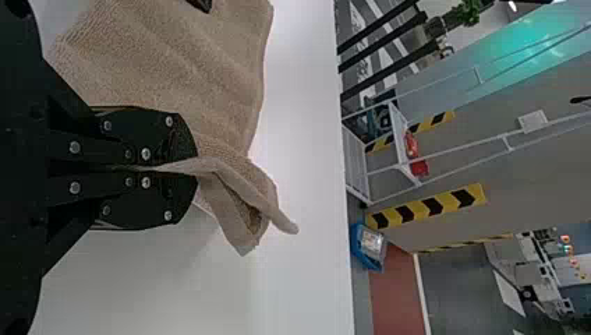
What's the difference between how far the spot at pixel (545,31) is and how far the spot at pixel (226,246) is from the camera?
approximately 1.752 m

How far does the towel @ (209,77) lie from the point of view of this shot?
approximately 0.303 m

How big is the depth gap between the spot at pixel (430,129) and the spot at pixel (317,52)?
approximately 1.642 m

distance camera the spot at pixel (312,246)
approximately 0.360 m

